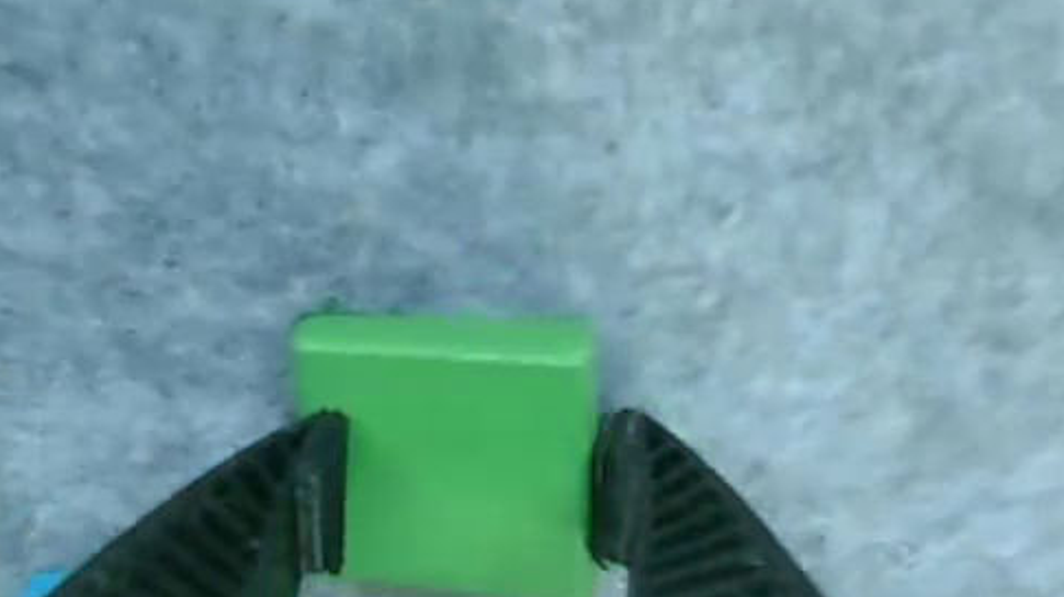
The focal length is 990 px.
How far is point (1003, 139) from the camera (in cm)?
10.9
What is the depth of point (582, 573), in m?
0.12
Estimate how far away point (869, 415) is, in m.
0.12
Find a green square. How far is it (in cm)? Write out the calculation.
Position in the image: (448, 435)
Endpoints: (442, 590), (448, 318)
Size in pixels = √((448 - 442)² + (590 - 318)²) = 272 px
True size ≈ 3.5 cm
Depth = focal length · true size / size in pixels = 990 · 3.5 / 272 = 12.7 cm
